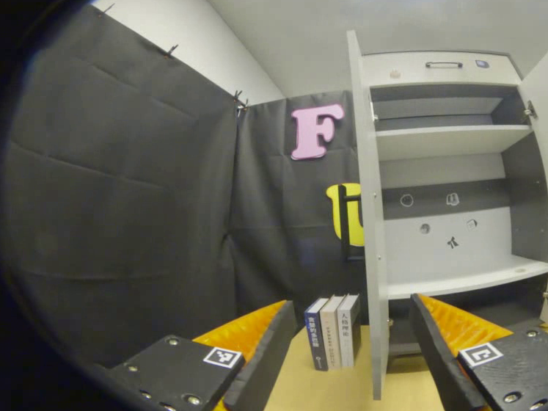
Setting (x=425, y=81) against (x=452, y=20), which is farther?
(x=452, y=20)

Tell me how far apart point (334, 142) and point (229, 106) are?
0.654 m

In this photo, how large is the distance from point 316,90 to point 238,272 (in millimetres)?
2338

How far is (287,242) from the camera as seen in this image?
40.33 inches

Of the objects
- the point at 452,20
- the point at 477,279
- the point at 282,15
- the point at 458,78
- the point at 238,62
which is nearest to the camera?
the point at 458,78

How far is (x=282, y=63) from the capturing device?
2039mm

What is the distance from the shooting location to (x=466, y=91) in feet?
1.230

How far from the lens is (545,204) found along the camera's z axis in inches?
11.25

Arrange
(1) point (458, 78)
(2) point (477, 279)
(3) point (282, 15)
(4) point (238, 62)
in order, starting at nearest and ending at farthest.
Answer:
1. (1) point (458, 78)
2. (2) point (477, 279)
3. (3) point (282, 15)
4. (4) point (238, 62)

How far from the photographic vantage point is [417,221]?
597 mm

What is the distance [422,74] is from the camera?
38.1 cm

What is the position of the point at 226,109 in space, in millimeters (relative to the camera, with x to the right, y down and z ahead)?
(-300, -580, 1198)

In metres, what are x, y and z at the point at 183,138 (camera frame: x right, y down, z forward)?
(-0.414, -0.309, 0.941)

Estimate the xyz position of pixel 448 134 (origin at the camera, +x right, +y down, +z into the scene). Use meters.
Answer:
(0.387, -0.185, 0.401)

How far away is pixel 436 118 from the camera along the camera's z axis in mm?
565

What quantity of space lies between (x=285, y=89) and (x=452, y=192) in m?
2.513

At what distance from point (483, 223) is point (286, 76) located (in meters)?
2.508

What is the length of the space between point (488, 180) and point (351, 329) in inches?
25.82

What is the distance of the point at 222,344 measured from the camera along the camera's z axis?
10.6 centimetres

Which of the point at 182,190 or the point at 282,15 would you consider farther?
the point at 282,15

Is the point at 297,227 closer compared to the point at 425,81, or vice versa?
the point at 425,81

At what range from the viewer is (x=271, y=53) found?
1.881m

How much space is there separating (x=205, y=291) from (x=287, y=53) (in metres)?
2.305
